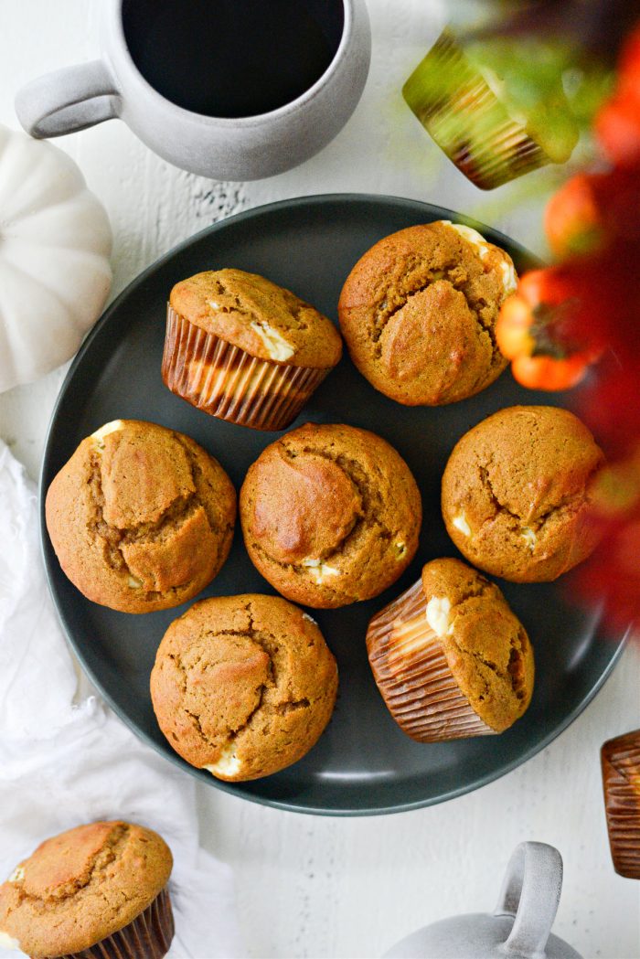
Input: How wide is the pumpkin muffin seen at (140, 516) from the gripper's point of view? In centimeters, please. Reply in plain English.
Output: The physical width of the pumpkin muffin seen at (140, 516) comes out to 7.5 centimeters.
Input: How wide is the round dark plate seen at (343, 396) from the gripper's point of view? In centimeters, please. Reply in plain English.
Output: The physical width of the round dark plate seen at (343, 396) comes out to 26.1 centimeters.
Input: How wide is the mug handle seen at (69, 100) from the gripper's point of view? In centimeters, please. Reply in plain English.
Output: The physical width of the mug handle seen at (69, 100) comes out to 2.3 centimeters.
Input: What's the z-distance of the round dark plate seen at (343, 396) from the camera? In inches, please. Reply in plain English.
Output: The round dark plate seen at (343, 396) has a depth from the camera of 22.4 inches.
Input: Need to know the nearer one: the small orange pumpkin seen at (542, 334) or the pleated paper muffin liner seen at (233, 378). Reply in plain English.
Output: Comparing the small orange pumpkin seen at (542, 334) with the pleated paper muffin liner seen at (233, 378), the nearer to the camera is the small orange pumpkin.
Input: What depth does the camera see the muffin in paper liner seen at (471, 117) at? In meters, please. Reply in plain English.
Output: In this image, the depth of the muffin in paper liner seen at (471, 117) is roughly 0.495 meters.
